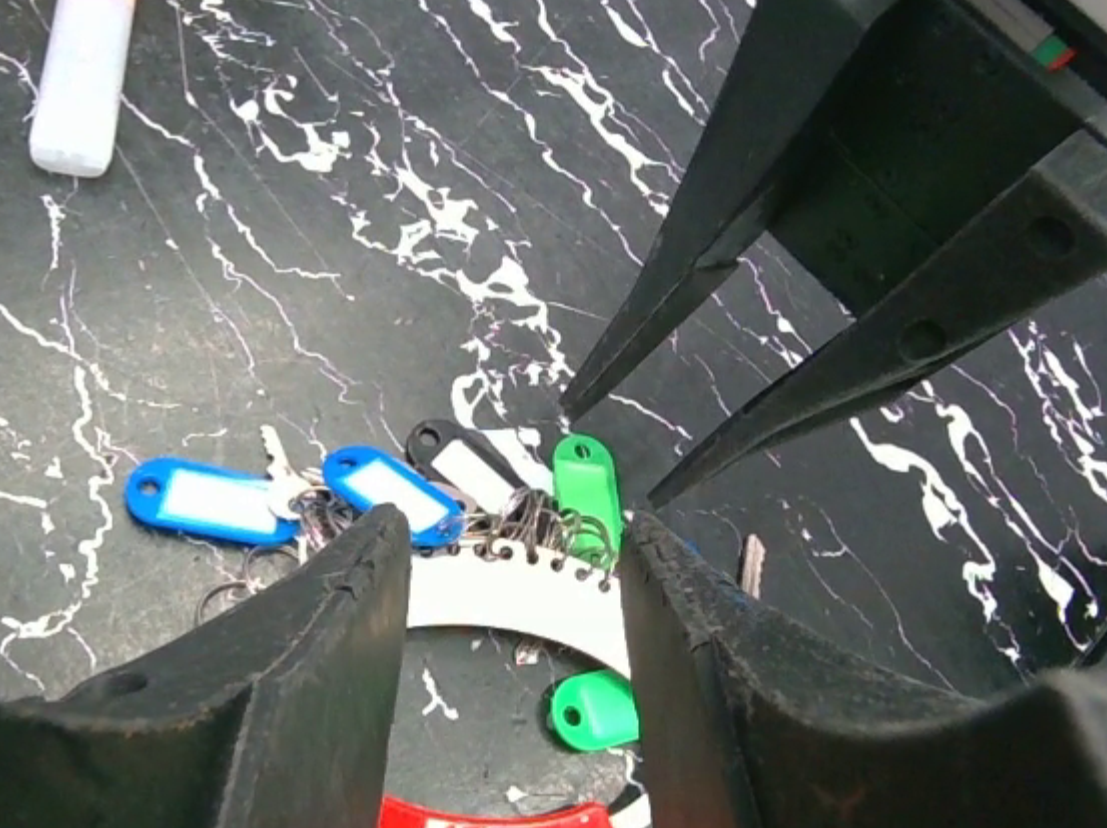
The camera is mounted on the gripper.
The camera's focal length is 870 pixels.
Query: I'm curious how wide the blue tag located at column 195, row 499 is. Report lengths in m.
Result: around 0.020 m
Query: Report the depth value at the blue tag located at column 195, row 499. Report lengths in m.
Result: around 0.240 m
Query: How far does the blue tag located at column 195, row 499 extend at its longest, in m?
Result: around 0.040 m
